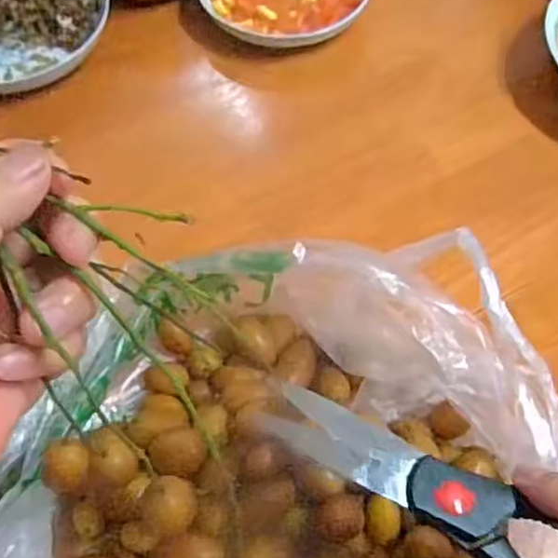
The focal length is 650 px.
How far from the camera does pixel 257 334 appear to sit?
39.8 cm

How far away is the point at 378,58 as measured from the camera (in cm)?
58.5

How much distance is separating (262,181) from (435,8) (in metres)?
0.253

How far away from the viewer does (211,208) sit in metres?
0.496

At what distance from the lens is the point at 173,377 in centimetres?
39.6

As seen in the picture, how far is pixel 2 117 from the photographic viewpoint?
1.647 ft

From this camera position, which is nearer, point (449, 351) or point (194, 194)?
point (449, 351)

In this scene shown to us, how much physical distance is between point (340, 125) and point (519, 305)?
0.206 m

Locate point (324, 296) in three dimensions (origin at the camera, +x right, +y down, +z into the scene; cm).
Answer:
(2.6, 1.2, 37.9)

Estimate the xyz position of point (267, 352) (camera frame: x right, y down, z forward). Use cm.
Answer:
(-0.7, 4.6, 39.4)

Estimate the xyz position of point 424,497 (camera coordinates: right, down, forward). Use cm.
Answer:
(5.7, 8.7, 25.1)

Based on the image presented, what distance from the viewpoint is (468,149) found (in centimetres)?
51.8

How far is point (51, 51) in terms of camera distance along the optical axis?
58.0cm

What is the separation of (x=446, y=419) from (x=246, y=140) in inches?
10.99

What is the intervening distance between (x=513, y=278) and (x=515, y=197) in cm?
7.0

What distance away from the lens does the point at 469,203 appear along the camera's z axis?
1.620 ft

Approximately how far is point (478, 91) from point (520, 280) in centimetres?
18.2

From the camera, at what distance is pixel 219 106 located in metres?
0.562

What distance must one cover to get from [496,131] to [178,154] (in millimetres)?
252
